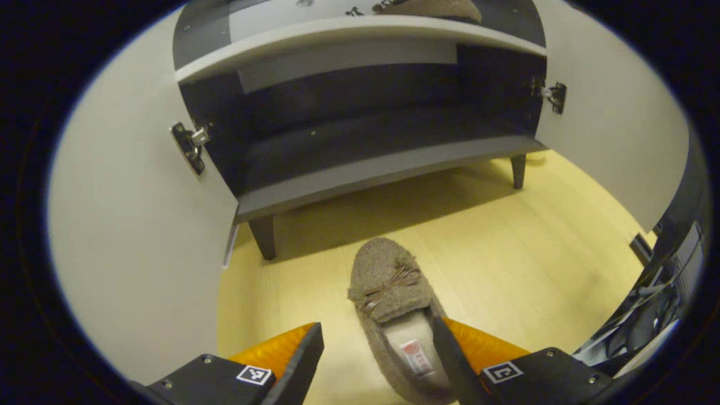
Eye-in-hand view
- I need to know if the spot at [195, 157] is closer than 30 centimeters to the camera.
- Yep.
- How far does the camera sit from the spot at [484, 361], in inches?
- About 2.7 inches.
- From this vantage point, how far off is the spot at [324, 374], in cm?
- About 16.8 centimeters.
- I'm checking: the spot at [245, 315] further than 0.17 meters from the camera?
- Yep.
